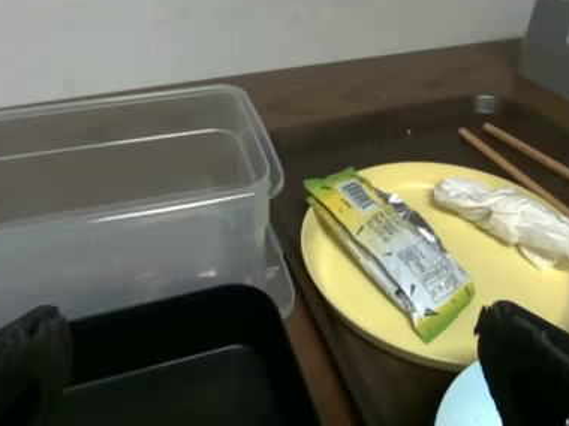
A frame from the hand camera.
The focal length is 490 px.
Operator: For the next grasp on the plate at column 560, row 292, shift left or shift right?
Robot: right
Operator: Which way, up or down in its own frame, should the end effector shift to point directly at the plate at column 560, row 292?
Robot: down
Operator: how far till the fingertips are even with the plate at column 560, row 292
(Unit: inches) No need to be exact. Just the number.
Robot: 6
